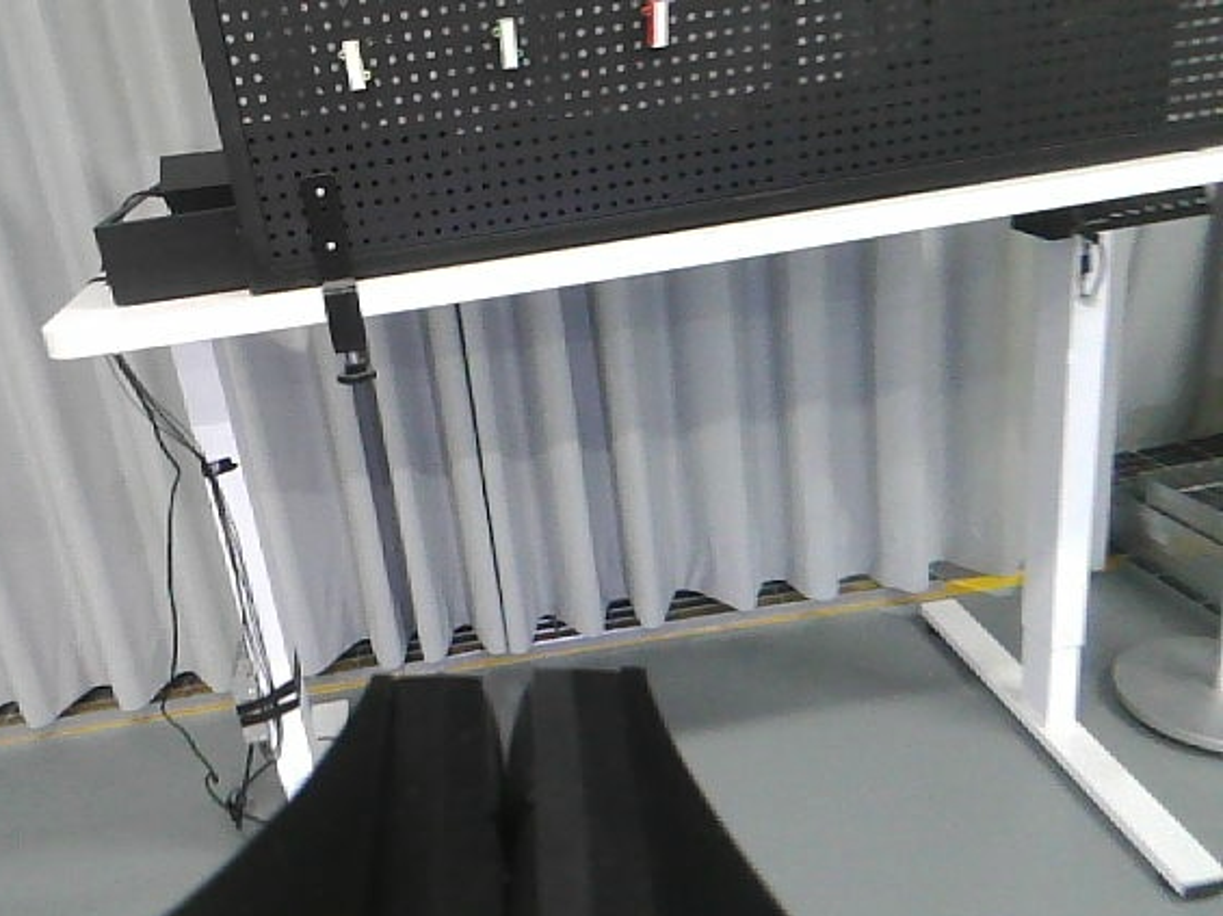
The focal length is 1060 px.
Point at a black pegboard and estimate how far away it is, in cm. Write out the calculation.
Position in the image: (778, 107)
Edges: (226, 145), (1198, 145)
Size in pixels = 1198 − 226 = 972 px
Real size ≈ 88.1 cm
Distance = focal length × real size ÷ size in pixels = 1060 × 88.1 ÷ 972 = 96.1 cm
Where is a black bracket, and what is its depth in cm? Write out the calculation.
Position in the image: (321, 195)
Edges: (317, 177), (358, 383)
Size in pixels = √((358 − 317)² + (383 − 177)²) = 210 px
Real size ≈ 17.9 cm
Distance = focal length × real size ÷ size in pixels = 1060 × 17.9 ÷ 210 = 90.4 cm
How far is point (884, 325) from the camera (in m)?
1.731
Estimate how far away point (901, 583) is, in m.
1.892
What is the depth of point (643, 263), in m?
0.943
